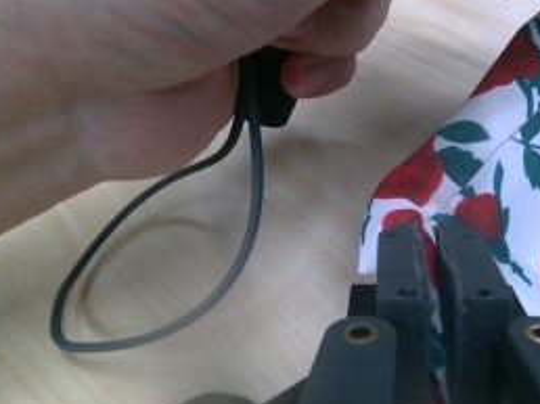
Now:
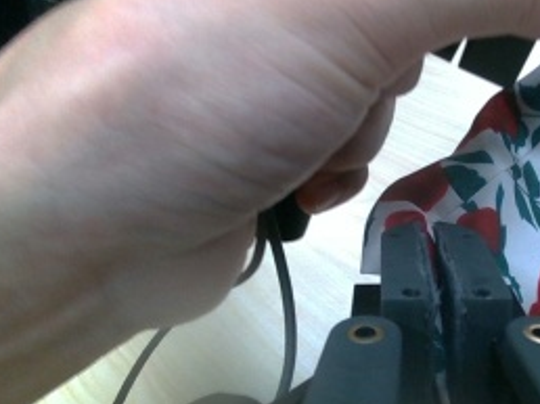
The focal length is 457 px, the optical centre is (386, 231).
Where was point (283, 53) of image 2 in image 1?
out of view
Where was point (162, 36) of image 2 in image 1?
out of view
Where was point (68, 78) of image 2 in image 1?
out of view
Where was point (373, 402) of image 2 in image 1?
on the gripper
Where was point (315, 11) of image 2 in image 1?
out of view
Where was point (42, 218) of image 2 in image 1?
moved
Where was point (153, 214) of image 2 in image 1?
moved
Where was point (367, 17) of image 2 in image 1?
out of view
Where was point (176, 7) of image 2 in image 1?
out of view
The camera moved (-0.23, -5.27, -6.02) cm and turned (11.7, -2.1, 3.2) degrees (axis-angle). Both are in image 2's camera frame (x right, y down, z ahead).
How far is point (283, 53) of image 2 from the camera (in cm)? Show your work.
Match in image 1: out of view, so can't triangulate
Depth by eye: about 5.3 cm
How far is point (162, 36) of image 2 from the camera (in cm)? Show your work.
Match in image 1: out of view, so can't triangulate
Depth by eye: about 5.1 cm
